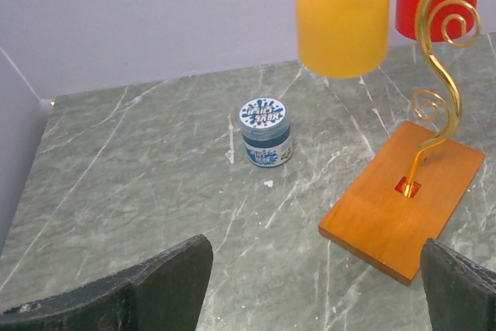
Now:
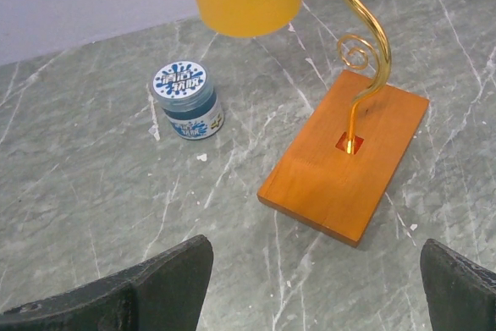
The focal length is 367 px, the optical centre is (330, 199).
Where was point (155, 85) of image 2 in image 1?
[241, 115]
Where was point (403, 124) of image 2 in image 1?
[458, 176]
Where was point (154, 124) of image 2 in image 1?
[230, 149]
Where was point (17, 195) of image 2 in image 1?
[107, 195]
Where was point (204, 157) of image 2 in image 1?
[270, 183]
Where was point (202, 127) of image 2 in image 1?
[274, 156]
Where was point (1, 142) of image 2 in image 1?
[102, 149]
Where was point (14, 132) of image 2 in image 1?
[114, 142]
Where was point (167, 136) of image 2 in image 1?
[240, 161]
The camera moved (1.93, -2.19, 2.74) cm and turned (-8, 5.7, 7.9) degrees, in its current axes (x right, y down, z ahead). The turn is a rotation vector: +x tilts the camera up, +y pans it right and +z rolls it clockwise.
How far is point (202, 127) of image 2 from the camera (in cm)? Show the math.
Same point in image 1: (274, 156)
Lens distortion: small
Without the rotation = (274, 156) rotated by (8, -5.7, -7.9) degrees = (225, 113)
Shift in x = 225 − 202 = 23 px
Pixels from centre = 225 − 330 = -105 px
Depth = (focal length × move right − pixels from centre × move ahead) / shift = (367 × 1.93 − (-105) × 2.74) / 23 = (708.31 − (-287.7)) / 23 = 996.01 / 23 = 43.3 cm
